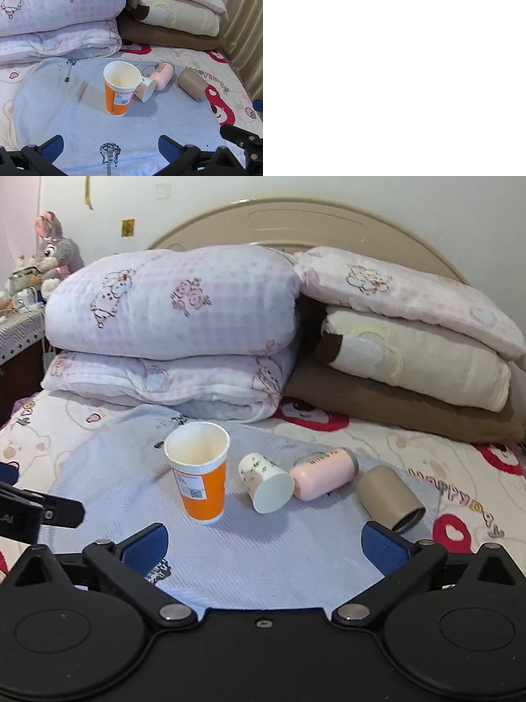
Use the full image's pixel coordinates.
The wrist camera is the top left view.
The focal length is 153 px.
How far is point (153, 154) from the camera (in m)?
0.359
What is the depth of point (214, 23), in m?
0.583
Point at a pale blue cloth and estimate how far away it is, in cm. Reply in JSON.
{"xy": [70, 118], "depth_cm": 40.5}
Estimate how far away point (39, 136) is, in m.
0.361
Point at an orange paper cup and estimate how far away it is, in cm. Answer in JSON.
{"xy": [120, 90], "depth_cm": 32.1}
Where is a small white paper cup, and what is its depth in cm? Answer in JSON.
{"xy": [146, 90], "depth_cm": 42.8}
